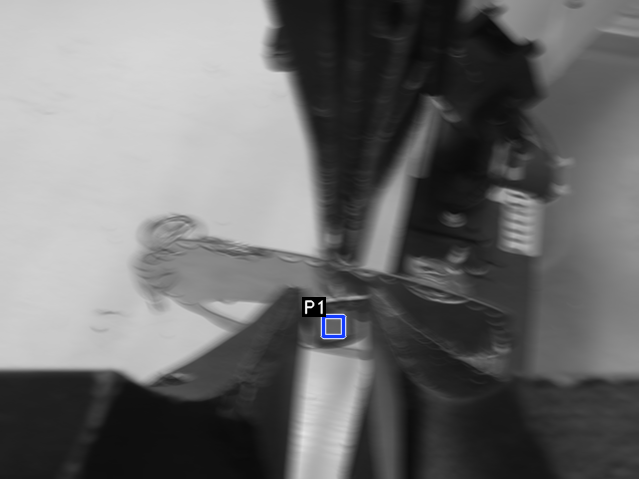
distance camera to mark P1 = 17 cm
